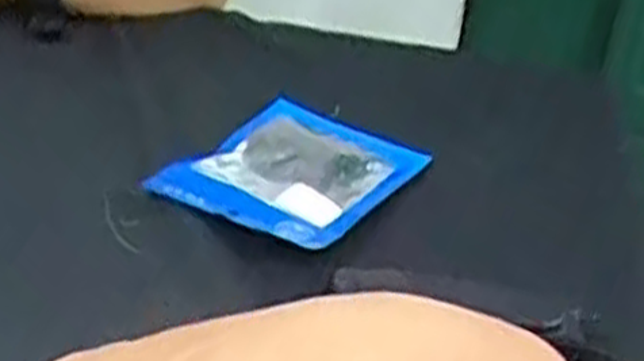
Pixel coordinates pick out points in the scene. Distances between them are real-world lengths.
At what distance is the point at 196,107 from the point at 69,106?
2.89 inches

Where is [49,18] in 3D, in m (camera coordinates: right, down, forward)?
(-0.174, -0.104, 0.642)

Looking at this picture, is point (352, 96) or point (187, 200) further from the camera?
point (352, 96)

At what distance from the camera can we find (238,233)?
466 millimetres

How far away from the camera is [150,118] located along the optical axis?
0.570 metres

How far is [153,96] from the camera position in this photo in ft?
1.923

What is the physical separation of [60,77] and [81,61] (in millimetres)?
21

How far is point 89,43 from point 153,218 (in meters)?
0.187

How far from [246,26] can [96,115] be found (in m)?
0.148

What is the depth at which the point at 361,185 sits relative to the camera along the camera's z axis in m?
0.556

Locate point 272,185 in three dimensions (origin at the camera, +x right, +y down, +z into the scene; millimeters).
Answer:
(-25, 3, 522)

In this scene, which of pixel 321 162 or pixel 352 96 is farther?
pixel 352 96

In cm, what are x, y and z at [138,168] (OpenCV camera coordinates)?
(-9.7, -0.6, 53.2)

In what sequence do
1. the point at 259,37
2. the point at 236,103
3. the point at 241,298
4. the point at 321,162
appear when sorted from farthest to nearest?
the point at 259,37 → the point at 236,103 → the point at 321,162 → the point at 241,298

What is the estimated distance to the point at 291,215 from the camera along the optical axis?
489 mm

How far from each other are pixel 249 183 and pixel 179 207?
0.163 feet

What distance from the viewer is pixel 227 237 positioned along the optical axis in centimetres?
46.6

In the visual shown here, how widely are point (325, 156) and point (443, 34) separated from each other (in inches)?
64.13

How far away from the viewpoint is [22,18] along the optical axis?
0.642 metres

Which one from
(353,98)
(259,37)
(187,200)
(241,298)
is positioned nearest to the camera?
(241,298)

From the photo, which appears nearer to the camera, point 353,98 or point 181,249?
point 181,249

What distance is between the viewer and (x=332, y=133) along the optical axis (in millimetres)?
583

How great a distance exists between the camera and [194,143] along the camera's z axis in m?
0.563
